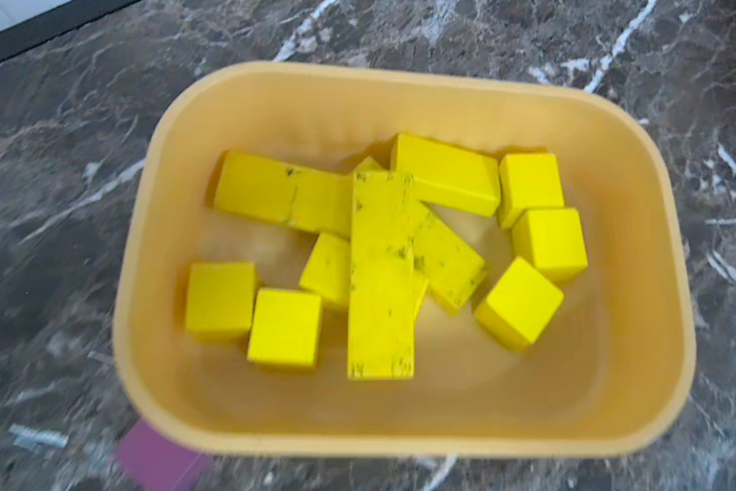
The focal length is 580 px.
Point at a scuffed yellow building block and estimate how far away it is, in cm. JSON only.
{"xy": [521, 303], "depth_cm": 28.3}
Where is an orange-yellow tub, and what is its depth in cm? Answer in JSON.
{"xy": [589, 395], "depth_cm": 30.0}
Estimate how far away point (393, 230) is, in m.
0.271
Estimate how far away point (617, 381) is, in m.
0.296
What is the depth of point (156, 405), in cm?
21.5
